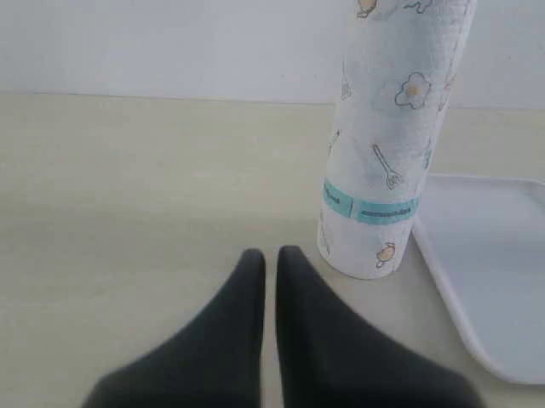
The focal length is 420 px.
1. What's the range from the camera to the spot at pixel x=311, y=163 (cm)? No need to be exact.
53 centimeters or so.
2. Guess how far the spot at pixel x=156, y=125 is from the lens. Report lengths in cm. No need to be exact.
Somewhere near 60 centimeters.
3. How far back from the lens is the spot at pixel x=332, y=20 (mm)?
It's roughly 632 millimeters from the lens.
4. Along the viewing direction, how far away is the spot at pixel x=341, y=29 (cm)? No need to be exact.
The camera is 64 centimeters from the spot at pixel x=341, y=29.
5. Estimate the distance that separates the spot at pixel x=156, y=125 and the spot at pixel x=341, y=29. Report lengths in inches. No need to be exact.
About 12 inches, straight-line.
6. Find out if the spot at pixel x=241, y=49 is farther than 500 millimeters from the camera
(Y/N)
Y
